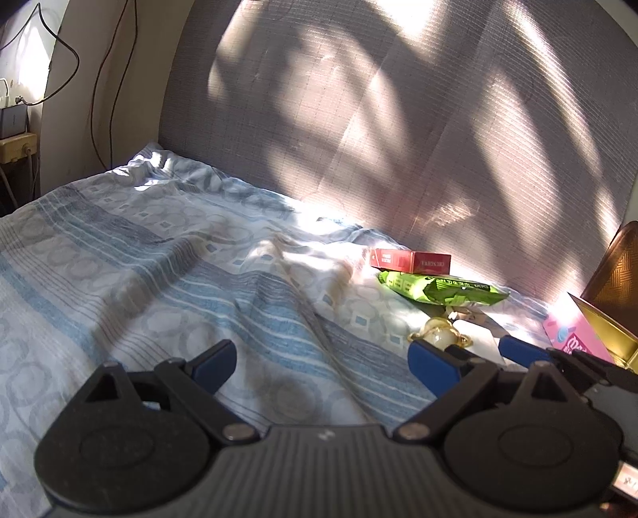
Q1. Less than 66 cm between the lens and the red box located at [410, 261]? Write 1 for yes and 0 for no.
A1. 1

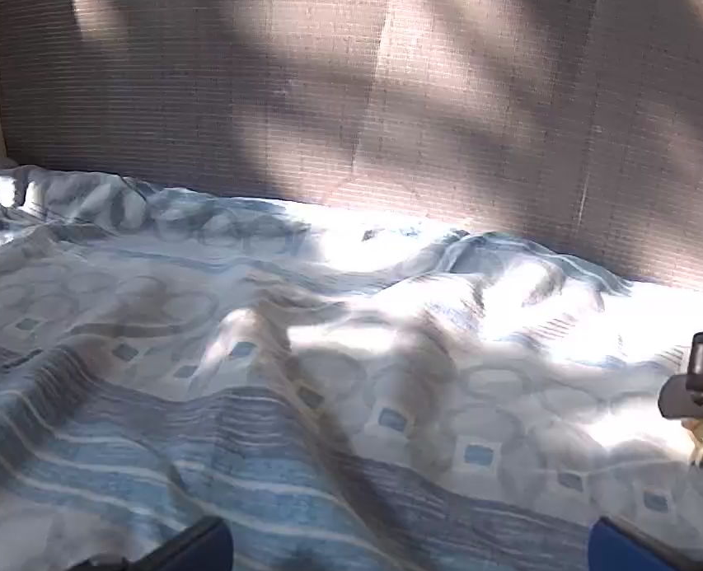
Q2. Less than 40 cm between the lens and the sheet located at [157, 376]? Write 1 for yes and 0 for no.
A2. 1

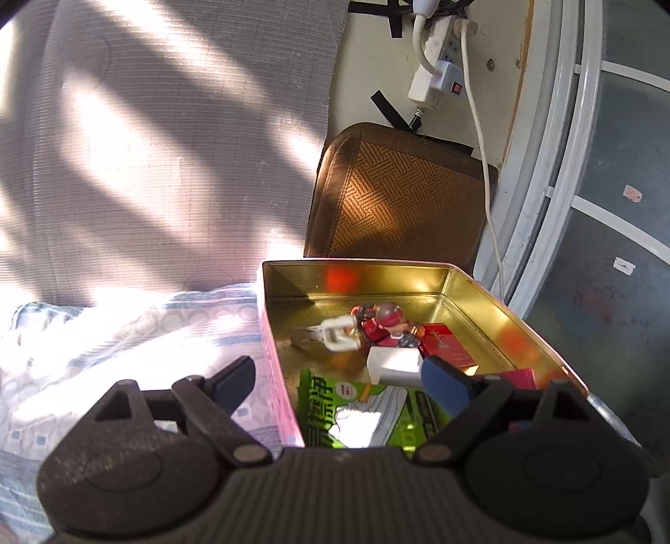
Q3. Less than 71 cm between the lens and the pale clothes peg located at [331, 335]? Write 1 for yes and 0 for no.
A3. 1

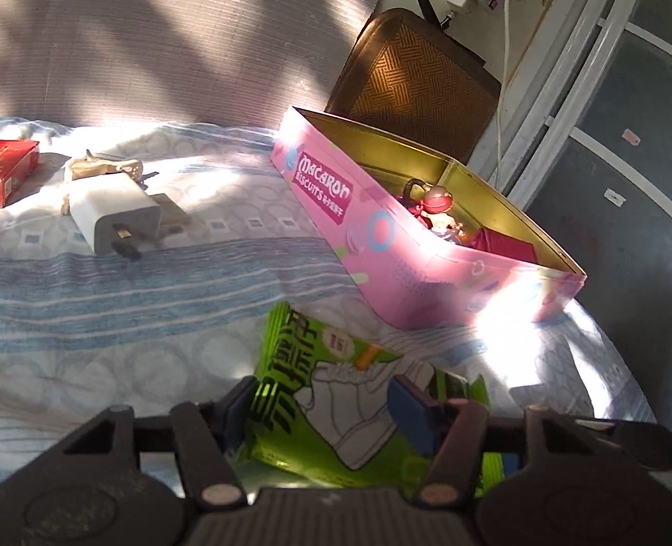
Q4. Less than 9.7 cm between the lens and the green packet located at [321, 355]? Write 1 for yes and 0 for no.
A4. 0

